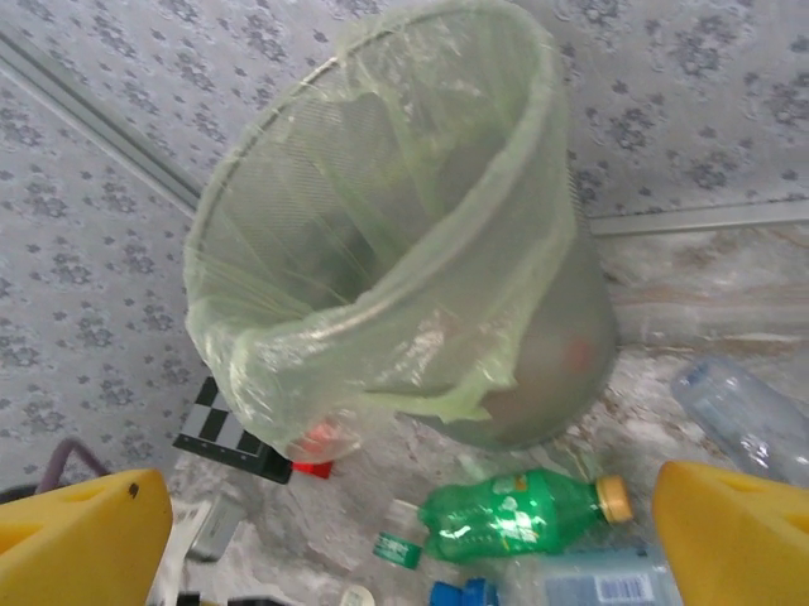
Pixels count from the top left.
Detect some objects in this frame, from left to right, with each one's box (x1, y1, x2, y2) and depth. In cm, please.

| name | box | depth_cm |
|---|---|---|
| black white checkered board | [174, 377, 292, 484] | 61.2 |
| green trash bag | [185, 0, 576, 461] | 49.4 |
| red plastic object | [292, 462, 334, 480] | 52.8 |
| clear plastic bottle | [338, 500, 431, 606] | 44.5 |
| green plastic bottle | [418, 468, 632, 563] | 35.5 |
| clear plastic bottle | [496, 547, 683, 606] | 30.4 |
| clear plastic bottle | [671, 357, 809, 487] | 31.5 |

